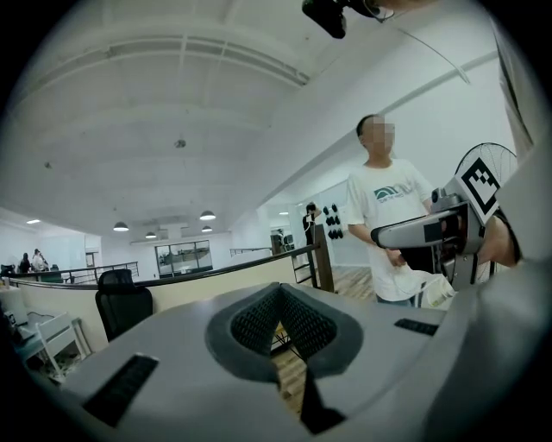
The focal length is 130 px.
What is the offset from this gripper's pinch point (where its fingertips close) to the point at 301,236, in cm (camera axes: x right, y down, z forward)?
(88.6, 58.7, 474.6)

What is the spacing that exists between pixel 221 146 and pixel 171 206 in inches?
157.48

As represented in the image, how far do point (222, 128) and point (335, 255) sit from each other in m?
4.48

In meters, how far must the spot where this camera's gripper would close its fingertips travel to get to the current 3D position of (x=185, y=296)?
1.19

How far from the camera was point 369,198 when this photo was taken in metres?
0.64

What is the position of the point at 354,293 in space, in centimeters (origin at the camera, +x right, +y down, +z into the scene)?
(130.6, 128.4, 186.6)

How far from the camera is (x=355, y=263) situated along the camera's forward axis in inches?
125.98

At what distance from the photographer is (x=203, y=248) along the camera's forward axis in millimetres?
6199

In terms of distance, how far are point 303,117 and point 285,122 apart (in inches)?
19.07

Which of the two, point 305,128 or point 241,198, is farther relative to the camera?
point 241,198

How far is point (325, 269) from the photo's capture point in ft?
5.87

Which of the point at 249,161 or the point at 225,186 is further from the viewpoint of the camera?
the point at 225,186

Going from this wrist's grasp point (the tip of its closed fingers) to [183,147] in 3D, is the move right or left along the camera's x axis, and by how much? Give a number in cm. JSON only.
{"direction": "left", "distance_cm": 155.6}

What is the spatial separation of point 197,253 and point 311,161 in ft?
22.45

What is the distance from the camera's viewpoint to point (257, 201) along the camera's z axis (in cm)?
332.3

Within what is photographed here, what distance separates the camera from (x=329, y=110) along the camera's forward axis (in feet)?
4.43

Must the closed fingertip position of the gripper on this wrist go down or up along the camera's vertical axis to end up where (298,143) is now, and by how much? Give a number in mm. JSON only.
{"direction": "up", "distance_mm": 1265}

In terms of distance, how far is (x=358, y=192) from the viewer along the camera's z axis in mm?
683

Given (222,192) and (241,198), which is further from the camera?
(222,192)

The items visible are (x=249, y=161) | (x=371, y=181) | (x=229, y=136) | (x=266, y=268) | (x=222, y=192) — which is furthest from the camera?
(x=222, y=192)

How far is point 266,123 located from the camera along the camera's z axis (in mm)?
2444

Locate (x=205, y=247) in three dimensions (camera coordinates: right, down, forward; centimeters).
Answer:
(-380.0, 148.2, 626.2)

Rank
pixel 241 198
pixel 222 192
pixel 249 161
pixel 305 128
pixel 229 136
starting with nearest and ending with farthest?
pixel 305 128
pixel 229 136
pixel 249 161
pixel 241 198
pixel 222 192

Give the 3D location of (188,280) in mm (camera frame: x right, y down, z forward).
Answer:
(-726, 503, 877)

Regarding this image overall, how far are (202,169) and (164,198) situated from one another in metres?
2.33

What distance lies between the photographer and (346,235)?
3.41 metres

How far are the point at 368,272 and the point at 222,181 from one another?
5209 mm
